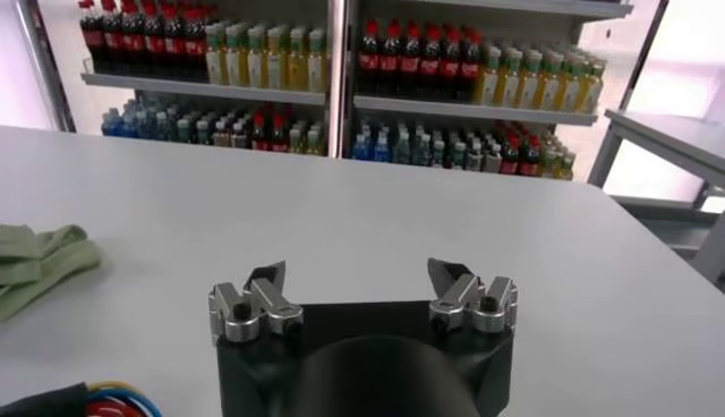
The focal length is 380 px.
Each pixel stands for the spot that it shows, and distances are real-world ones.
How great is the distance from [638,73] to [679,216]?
1.497m

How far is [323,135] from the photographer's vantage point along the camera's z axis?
1.473 m

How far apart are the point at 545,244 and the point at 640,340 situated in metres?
0.147

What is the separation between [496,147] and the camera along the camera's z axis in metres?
1.415

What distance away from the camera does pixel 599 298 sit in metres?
0.368

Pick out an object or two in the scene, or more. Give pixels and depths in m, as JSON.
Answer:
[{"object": "shirt", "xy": [39, 255], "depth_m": 0.329}]

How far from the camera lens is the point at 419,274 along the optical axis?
0.380 m

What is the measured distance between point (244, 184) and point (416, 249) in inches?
10.12

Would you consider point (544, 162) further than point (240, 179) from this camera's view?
Yes

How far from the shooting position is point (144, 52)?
1.327 metres

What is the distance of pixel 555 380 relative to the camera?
0.923 ft

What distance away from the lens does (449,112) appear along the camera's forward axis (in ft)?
4.384

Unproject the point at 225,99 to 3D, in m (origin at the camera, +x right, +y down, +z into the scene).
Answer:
(-0.616, -0.497, 1.637)

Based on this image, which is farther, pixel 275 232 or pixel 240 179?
pixel 240 179

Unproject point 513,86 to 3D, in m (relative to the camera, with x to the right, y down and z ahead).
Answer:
(0.517, -0.444, 1.316)

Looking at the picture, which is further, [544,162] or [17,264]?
[544,162]

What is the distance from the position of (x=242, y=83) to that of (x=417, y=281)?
4.034ft

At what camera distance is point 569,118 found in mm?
1336
